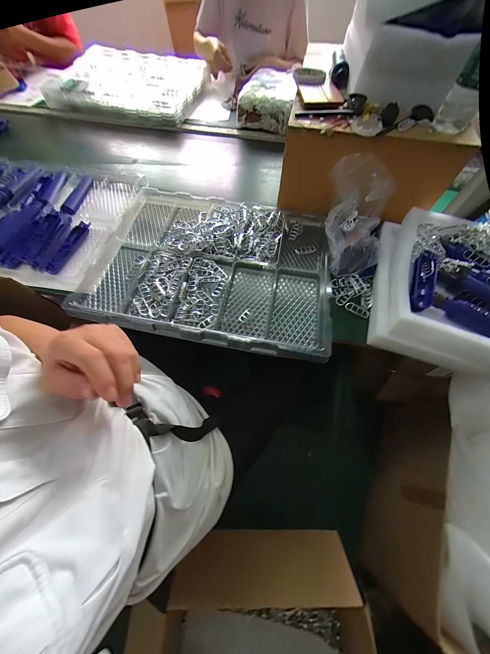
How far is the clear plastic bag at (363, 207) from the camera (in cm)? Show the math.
Endpoints: (362, 153), (348, 276)
Actual size ~ 28.0 cm
Size in the image = sqrt((362 - 348)**2 + (276 - 153)**2) = 124 px
Focal length ~ 220 px
Depth = focal length * actual size / size in the image = 220 * 28.0 / 124 = 49.7 cm
